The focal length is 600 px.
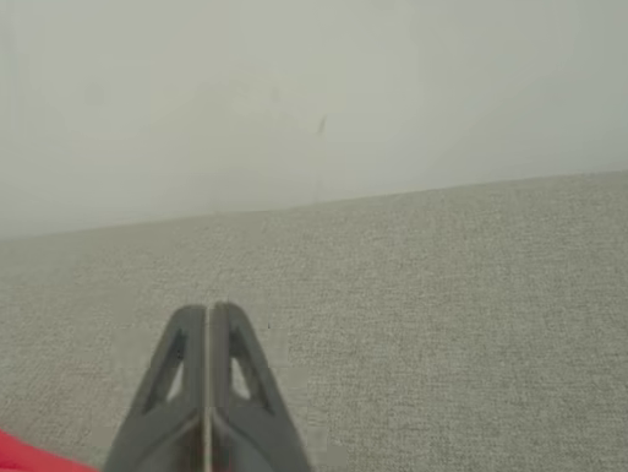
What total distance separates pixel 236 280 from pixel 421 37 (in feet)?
0.868

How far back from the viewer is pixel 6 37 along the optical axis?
1.764ft

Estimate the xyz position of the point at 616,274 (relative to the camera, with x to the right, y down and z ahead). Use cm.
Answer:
(12.9, 1.7, 27.6)

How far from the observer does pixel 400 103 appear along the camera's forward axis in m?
0.519

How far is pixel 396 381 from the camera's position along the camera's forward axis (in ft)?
0.788

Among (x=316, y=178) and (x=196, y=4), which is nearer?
(x=196, y=4)

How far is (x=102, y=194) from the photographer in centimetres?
60.0

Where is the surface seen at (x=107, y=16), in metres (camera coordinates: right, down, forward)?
(-0.179, -0.189, 0.517)

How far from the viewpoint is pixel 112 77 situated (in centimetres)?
54.3

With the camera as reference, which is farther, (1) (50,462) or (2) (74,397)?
(2) (74,397)

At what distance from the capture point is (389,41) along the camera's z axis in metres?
0.498

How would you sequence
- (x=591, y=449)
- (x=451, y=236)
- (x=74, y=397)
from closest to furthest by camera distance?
(x=591, y=449) → (x=74, y=397) → (x=451, y=236)

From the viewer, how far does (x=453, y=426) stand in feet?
0.707

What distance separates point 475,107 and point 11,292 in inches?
15.05

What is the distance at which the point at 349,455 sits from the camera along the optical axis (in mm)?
212

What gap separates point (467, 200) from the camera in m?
0.376

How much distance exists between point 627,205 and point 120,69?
414 mm

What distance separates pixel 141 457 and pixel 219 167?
0.510 meters

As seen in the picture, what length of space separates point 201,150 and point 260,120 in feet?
0.211

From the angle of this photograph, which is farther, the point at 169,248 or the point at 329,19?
the point at 329,19

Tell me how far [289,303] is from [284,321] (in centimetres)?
1.6

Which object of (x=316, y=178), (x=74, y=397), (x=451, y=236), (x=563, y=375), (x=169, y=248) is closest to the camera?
(x=563, y=375)

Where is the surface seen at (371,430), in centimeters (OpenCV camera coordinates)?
(2.1, 7.2, 22.0)
